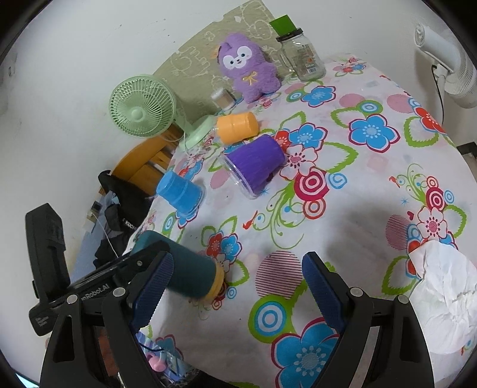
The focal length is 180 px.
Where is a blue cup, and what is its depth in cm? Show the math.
Position in the image: (179, 192)
Edges: (160, 179), (198, 205)
Apparent span = sqrt((198 - 160)**2 + (205 - 179)**2) = 46 px
Real span ~ 9.1 cm
Distance = focal length * real span / apparent span = 180 * 9.1 / 46 = 35.6 cm
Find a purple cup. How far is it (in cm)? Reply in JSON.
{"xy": [254, 161], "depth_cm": 23.9}
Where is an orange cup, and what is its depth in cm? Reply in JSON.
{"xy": [234, 128], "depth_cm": 34.7}
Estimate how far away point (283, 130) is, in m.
0.32
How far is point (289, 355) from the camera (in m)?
0.13
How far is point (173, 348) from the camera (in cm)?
20.9
